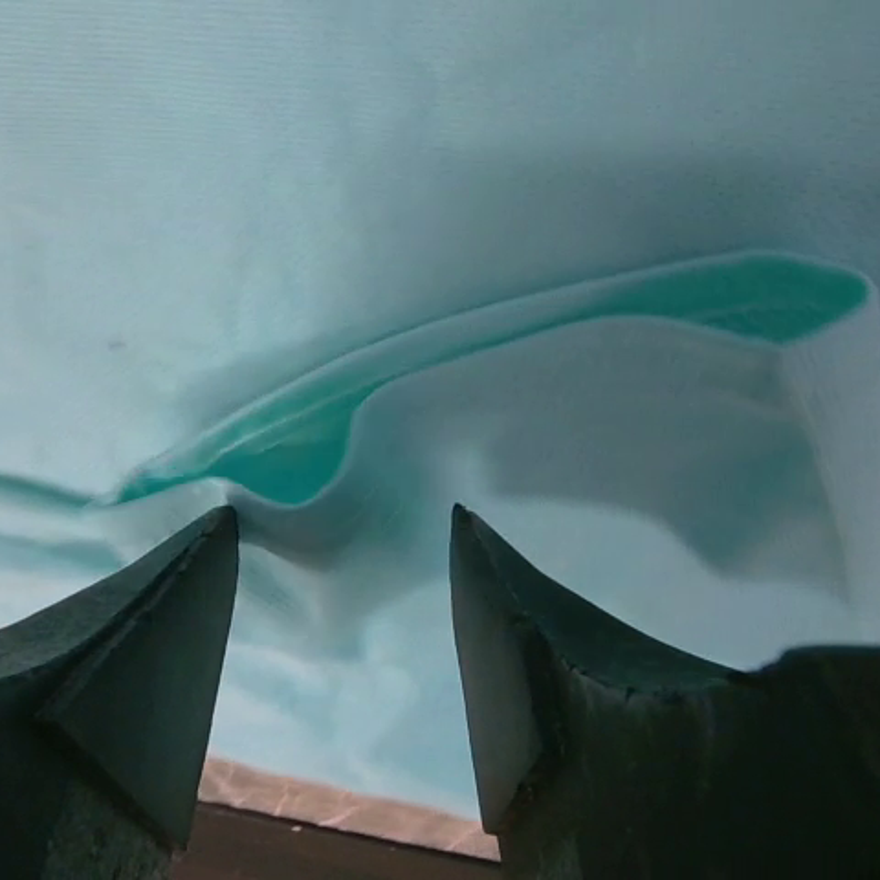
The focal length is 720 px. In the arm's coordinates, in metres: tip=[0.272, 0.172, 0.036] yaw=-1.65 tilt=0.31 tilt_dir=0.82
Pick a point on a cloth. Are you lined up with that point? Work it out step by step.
Cloth: pixel (85, 242)
Going straight down, the gripper lands at: (356, 485)
Offset right in the picture: about -0.055 m
Offset up in the picture: about 0.050 m
Picture right, in the arm's axes = (cos(yaw), sin(yaw)) = (cos(-1.65), sin(-1.65)) = (-0.079, -0.997)
Picture up, in the arm's axes = (-sin(yaw), cos(yaw)) = (0.997, -0.079)
Move = offset right * picture right + offset up * picture up = -0.055 * (-0.079, -0.997) + 0.050 * (0.997, -0.079) = (0.054, 0.051) m
Target = tip + move = (0.272, 0.172) + (0.054, 0.051) = (0.326, 0.223) m
Distance to move = sqrt(0.054^2 + 0.051^2) = 0.074 m
Lined up (within 0.02 m)? 0.074 >= 0.02, so no
